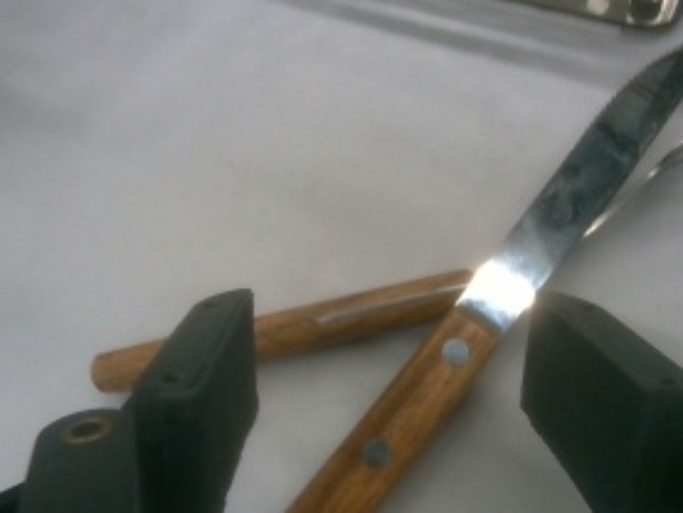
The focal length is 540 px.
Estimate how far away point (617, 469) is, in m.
0.071
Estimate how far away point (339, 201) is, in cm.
16.2
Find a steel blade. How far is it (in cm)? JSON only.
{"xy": [573, 198], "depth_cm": 13.0}
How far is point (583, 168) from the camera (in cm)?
13.2
